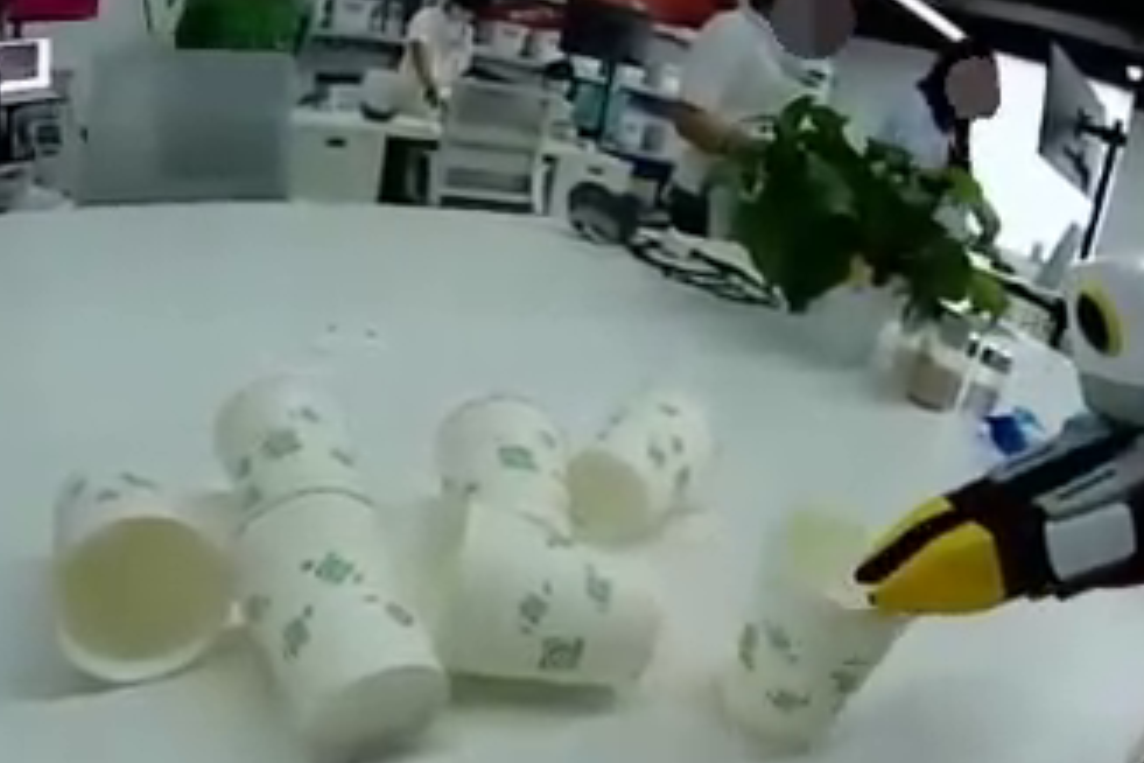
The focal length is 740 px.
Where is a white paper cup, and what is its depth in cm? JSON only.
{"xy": [341, 635], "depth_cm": 23.9}
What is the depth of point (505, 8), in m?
4.36
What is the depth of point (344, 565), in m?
0.26
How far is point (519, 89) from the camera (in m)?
2.78
